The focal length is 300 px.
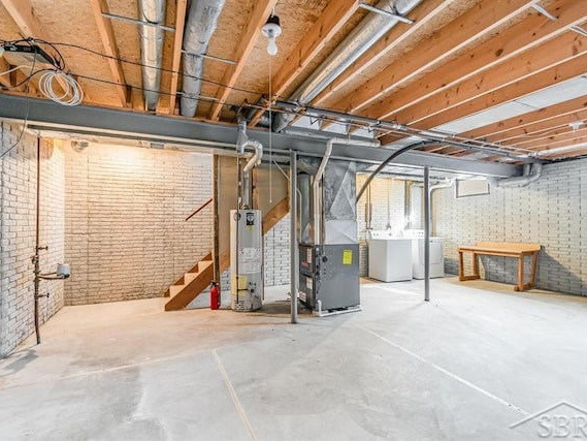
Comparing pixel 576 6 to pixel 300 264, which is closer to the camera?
pixel 576 6

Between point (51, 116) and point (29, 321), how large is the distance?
7.96 ft

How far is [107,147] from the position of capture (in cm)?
526

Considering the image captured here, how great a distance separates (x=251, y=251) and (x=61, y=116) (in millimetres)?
2719

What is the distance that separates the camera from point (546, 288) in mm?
5927

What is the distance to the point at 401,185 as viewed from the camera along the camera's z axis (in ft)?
26.2

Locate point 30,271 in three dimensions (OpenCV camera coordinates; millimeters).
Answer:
(-3147, 606, 3662)

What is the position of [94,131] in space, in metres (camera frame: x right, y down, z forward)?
(-2.11, -0.94, 3.22)

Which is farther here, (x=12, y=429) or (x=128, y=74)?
(x=128, y=74)

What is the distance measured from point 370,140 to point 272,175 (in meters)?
1.88

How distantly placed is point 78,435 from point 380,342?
2679mm

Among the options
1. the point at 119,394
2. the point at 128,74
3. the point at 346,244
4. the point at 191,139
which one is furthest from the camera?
the point at 346,244

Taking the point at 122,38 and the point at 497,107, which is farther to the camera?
the point at 497,107

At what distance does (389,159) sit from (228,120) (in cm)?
244

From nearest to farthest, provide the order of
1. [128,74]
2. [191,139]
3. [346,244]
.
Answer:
1. [128,74]
2. [191,139]
3. [346,244]

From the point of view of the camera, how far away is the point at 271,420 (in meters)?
1.98

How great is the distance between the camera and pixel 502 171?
5.94 m

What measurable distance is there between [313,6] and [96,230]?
498 centimetres

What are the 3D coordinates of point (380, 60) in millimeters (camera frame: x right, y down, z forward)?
(786, -1444, 2683)

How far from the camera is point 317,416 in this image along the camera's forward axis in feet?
6.61

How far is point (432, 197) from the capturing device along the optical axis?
27.4 feet

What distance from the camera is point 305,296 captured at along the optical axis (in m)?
4.63

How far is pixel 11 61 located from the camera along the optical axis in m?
2.76
